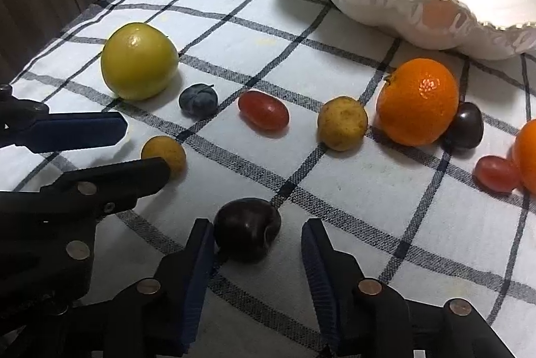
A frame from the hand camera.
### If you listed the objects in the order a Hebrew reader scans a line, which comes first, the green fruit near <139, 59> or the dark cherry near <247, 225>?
the dark cherry

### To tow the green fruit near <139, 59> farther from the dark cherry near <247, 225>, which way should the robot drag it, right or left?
left

